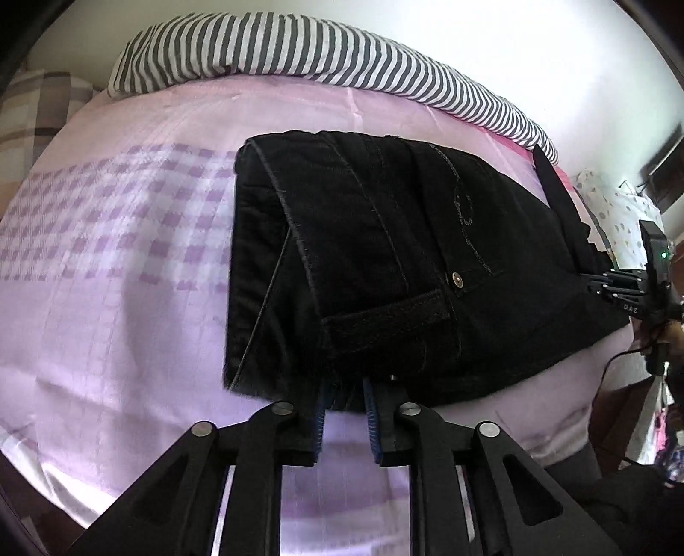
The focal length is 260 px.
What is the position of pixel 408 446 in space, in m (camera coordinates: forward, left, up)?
(0.062, -0.019, -0.045)

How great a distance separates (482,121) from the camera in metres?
0.39

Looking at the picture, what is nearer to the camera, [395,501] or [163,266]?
[395,501]

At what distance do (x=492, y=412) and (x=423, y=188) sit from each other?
0.579 feet

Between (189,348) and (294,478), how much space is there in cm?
9.5

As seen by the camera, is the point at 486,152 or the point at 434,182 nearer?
the point at 434,182

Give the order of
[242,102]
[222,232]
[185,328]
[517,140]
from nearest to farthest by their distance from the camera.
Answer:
1. [185,328]
2. [222,232]
3. [242,102]
4. [517,140]

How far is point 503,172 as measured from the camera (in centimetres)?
34.8

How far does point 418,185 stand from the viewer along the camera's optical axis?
0.17m

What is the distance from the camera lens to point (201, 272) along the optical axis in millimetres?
153

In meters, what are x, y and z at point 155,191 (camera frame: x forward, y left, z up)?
(0.160, 0.147, 0.075)

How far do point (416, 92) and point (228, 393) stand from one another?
46.3 cm

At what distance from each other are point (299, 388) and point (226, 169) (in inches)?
7.34

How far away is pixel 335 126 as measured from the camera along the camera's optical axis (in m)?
0.26

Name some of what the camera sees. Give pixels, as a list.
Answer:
- pink sheet (107,256)
- black pants (384,265)
- striped pillow (299,54)
- patterned white cushion (615,213)

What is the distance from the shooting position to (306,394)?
8.3 centimetres

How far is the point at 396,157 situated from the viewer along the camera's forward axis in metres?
0.16

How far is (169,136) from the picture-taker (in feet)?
0.61
